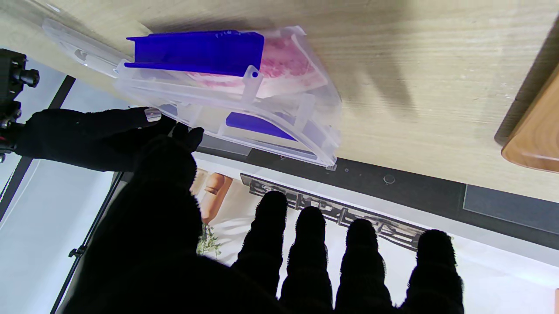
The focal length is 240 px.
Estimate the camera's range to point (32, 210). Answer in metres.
0.931
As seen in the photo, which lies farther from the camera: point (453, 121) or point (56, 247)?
point (56, 247)
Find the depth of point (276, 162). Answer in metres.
0.650
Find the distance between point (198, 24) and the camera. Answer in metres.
0.199
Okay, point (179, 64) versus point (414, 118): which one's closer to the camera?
point (179, 64)
